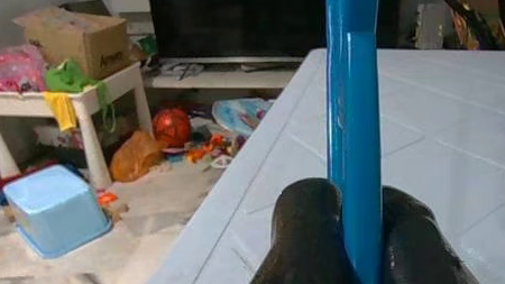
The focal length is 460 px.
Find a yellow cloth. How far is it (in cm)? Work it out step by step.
Pixel: (60, 102)
Opposite edges: (54, 92), (72, 128)
Apparent size = √((72 - 54)² + (128 - 92)²) = 40 px
True size ≈ 13.5 cm
Distance = focal length · true size / apparent size = 460 · 13.5 / 40 = 155.2 cm
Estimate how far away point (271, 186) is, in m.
0.366
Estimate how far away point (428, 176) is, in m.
0.380
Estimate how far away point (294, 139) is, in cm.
45.4
